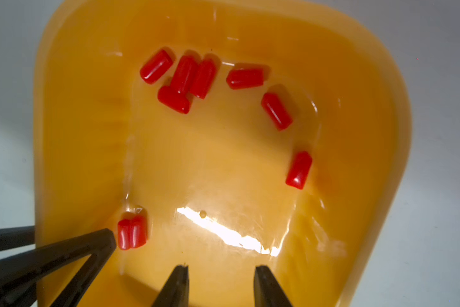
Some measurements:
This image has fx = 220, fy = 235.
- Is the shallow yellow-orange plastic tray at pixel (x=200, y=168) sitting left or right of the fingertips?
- I'd say left.
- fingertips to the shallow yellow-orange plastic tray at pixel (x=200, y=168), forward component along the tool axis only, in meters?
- 0.078 meters from the fingertips.
